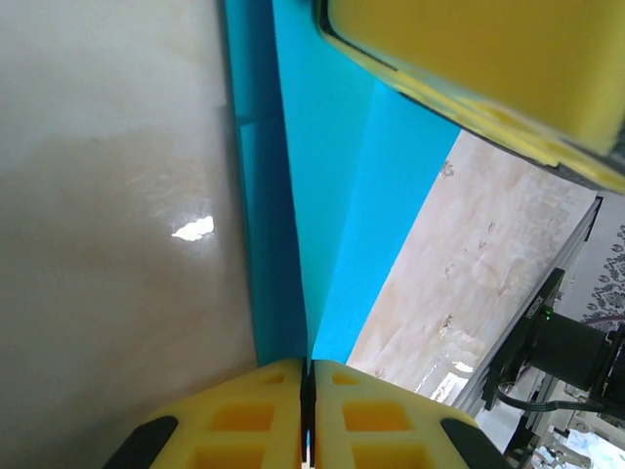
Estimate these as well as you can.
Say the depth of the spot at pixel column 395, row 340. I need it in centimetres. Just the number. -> 15.3
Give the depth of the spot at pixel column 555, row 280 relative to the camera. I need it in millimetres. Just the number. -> 437
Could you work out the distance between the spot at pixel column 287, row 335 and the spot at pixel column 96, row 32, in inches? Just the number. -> 2.6
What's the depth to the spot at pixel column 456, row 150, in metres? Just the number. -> 0.135
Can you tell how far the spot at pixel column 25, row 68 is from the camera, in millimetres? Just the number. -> 43
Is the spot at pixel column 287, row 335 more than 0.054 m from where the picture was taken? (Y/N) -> Y
